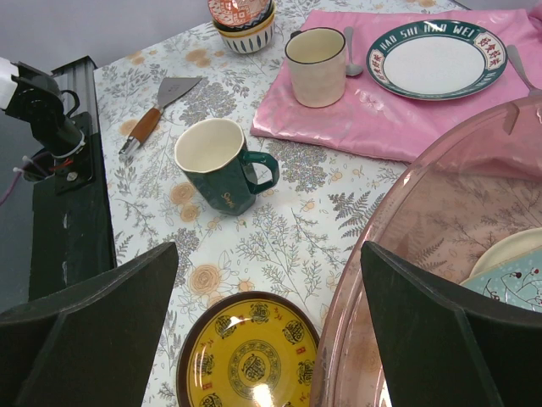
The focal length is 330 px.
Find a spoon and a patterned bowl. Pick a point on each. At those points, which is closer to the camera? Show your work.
Spoon: pixel (354, 69), depth ≈ 54.3 cm
Patterned bowl: pixel (232, 13), depth ≈ 59.9 cm
Compare the depths: 54.3 < 59.9
Answer: spoon
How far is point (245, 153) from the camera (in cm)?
37.1
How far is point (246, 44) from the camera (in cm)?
61.8
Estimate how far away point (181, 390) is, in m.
0.329
